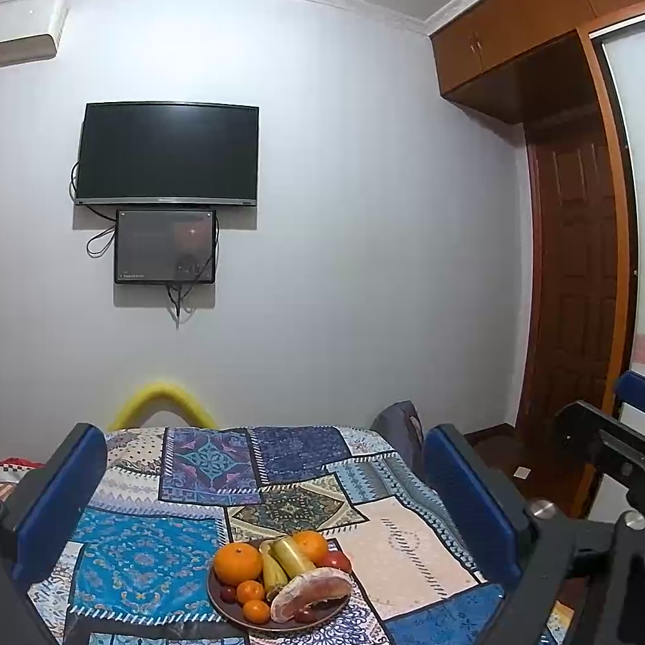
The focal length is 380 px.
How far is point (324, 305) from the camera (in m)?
1.692
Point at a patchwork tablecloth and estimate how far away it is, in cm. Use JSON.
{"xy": [147, 564], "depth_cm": 45.9}
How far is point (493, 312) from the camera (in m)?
1.979
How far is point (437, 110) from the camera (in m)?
1.745
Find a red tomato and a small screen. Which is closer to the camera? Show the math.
Red tomato: pixel (337, 561), depth ≈ 43.4 cm
Small screen: pixel (166, 246), depth ≈ 142.4 cm
Comparison: 43.4 < 142.4
Answer: red tomato
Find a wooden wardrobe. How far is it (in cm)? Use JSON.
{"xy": [571, 265], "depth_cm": 162.9}
